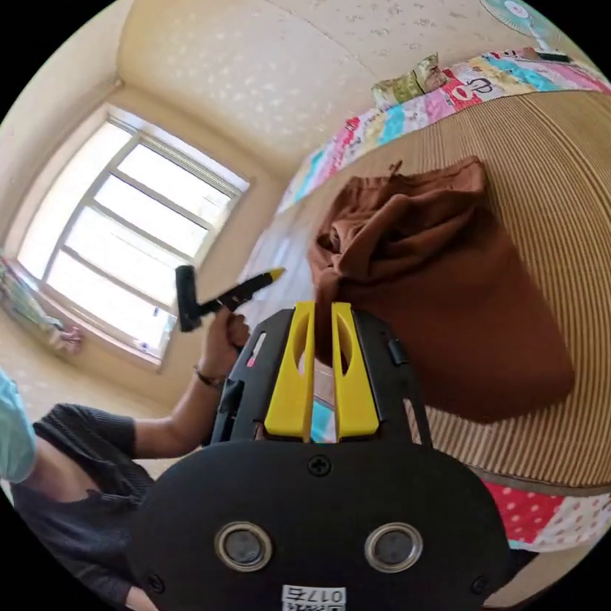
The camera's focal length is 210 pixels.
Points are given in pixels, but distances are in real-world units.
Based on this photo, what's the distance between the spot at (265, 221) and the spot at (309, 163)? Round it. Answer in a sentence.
From the spot at (265, 221) to the spot at (309, 163) it is 0.69 meters.

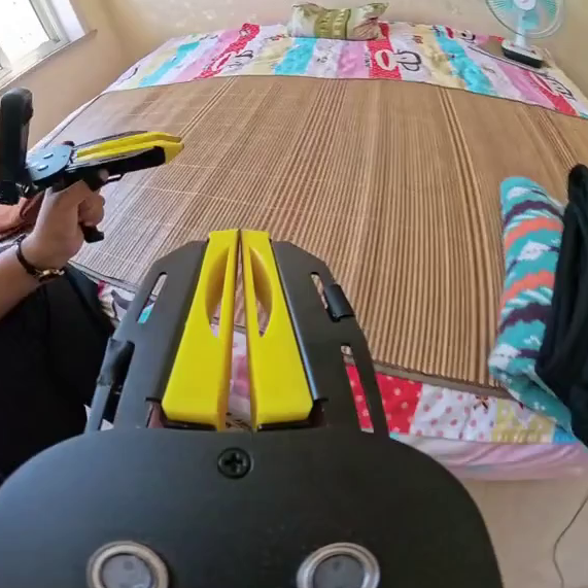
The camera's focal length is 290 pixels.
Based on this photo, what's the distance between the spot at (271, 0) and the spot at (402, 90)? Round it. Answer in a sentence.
From the spot at (271, 0) to the spot at (402, 90) it is 1.00 meters.

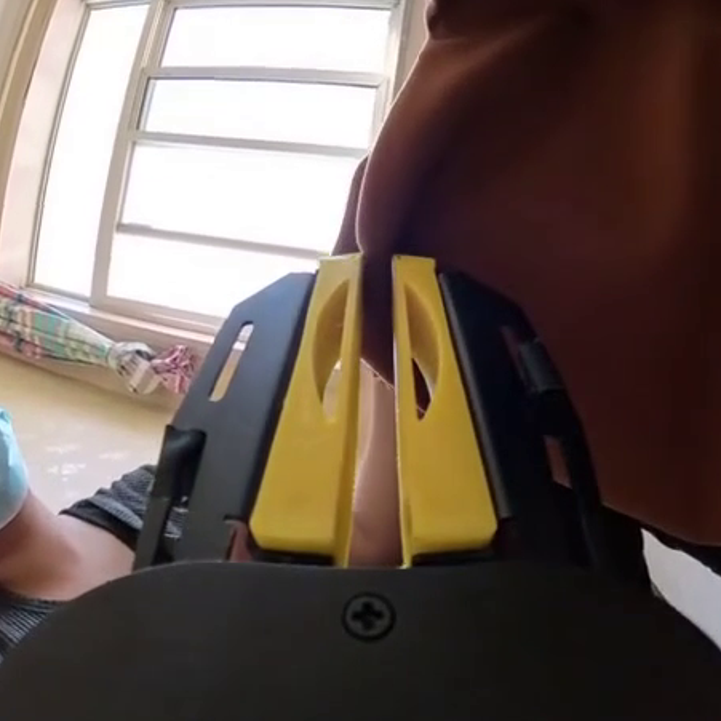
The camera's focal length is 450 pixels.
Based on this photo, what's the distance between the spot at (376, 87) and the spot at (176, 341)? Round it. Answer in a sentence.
From the spot at (376, 87) to the spot at (176, 341) it is 1.44 meters.

